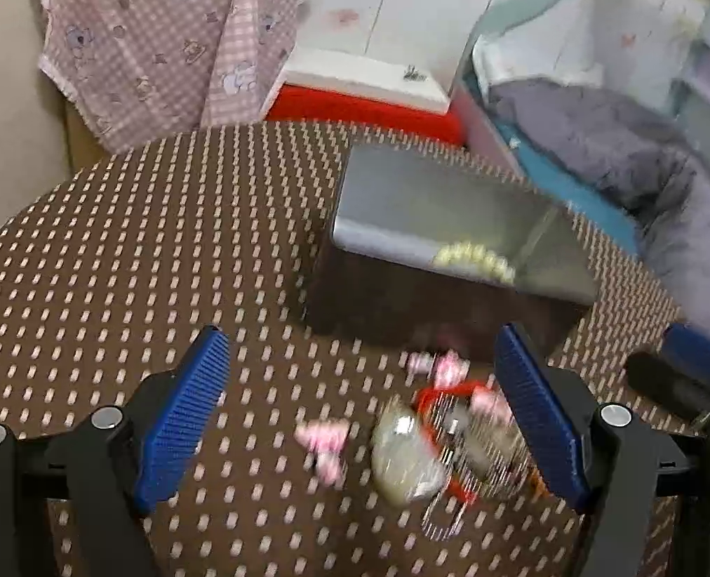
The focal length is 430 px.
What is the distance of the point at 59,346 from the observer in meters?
0.175

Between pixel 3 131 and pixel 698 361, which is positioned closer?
pixel 698 361

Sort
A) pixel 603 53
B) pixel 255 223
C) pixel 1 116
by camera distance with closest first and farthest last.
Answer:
pixel 255 223 < pixel 1 116 < pixel 603 53

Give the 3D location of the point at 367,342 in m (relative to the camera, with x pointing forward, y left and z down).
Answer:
(0.222, -0.007, 0.027)

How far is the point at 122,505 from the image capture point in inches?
2.14

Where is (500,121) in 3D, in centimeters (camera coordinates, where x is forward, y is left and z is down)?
(123.2, -45.7, -50.8)

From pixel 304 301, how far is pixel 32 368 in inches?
5.89

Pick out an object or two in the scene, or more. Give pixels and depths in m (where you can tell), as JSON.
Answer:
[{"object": "brown dotted tablecloth", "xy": [78, 276], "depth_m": 0.203}, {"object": "pearl bracelet", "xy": [475, 262]}]

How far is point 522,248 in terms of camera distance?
0.920ft

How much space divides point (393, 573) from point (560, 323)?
14.2cm

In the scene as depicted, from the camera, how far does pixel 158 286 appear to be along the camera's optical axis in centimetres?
21.6

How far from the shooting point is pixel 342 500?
0.558 ft

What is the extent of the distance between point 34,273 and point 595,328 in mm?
361

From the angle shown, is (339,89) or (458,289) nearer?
(458,289)

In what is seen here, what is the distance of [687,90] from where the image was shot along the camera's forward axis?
57.22 inches

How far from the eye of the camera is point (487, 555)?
16.2 centimetres

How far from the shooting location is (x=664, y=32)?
51.14 inches

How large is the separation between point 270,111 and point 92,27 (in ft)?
2.100
